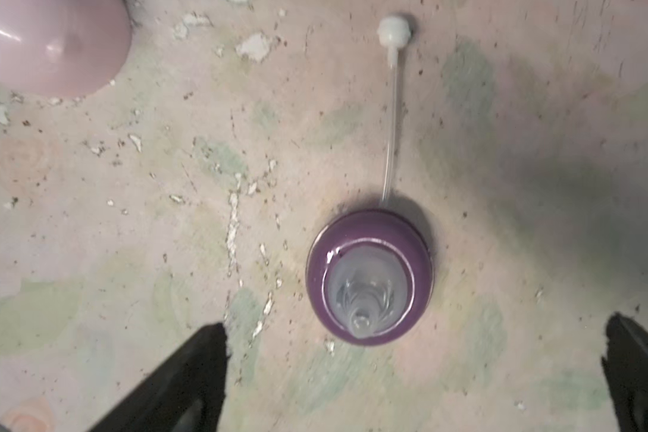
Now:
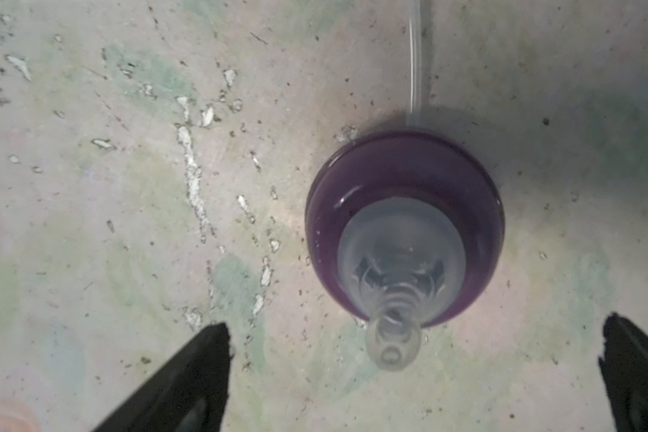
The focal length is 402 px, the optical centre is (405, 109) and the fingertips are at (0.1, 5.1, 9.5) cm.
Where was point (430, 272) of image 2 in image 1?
[386, 299]
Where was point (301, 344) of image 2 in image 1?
[283, 364]
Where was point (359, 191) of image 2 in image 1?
[347, 240]
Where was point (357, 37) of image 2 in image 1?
[355, 150]
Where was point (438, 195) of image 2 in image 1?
[397, 248]
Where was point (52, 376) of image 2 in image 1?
[80, 380]
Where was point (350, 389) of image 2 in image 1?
[314, 407]
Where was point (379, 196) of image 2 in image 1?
[359, 244]
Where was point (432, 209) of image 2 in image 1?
[392, 257]
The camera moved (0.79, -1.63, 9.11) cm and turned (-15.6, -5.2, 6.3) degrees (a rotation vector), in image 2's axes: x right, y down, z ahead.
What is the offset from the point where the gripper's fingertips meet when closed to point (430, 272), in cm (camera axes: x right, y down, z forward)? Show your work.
Match in image 1: (386, 299)
Lens distortion: small, but non-square pixels can throw off triangulation
Estimated depth: about 11.8 cm
Right of the camera: about 0.7 cm
Down from the camera: about 4.4 cm
From the fingertips = (right, down, depth) - fingertips = (0.7, 4.4, 11.8) - (0.1, 5.1, 9.5) = (0.6, -0.7, 2.3) cm
If I closed now, would that point be between the fingertips? no
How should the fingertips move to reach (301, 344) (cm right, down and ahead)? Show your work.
Match in image 1: (283, 364)
Lens distortion: small
Without the rotation = (283, 364) rotated by (15.6, 5.2, -6.3) degrees = (353, 235)
Disparity in y = 235 - 344 = -109 px
Pixels from centre = 235 - 109 = 126 px
Depth = (focal length * move down - pixels from centre * move ahead) / disparity = (402 * (-1.63) - 126 * 9.11) / (-109) = (-655.26 - 1147.86) / (-109) = -1803.12 / (-109) = 16.5 cm
Right of the camera: about -4.3 cm
Down from the camera: about 9.0 cm
From the fingertips = (right, down, depth) - fingertips = (-4.3, 9.0, 16.5) - (0.1, 5.1, 9.5) = (-4.4, 3.9, 7.0) cm
If I closed now, would that point be between the fingertips? no
